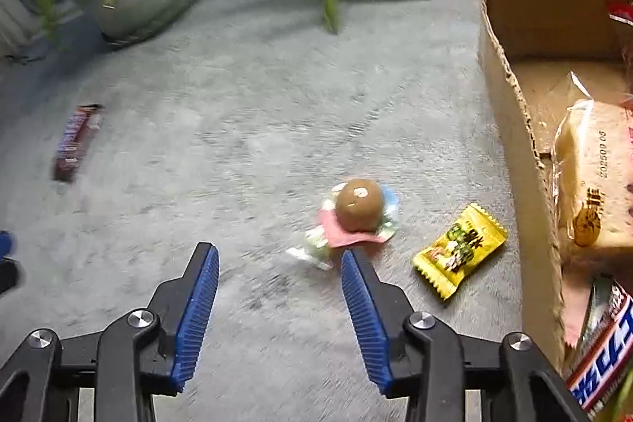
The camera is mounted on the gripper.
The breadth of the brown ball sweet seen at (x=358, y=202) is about 2.5 cm.
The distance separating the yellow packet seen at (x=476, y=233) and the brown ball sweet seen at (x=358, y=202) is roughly 6.4 cm.
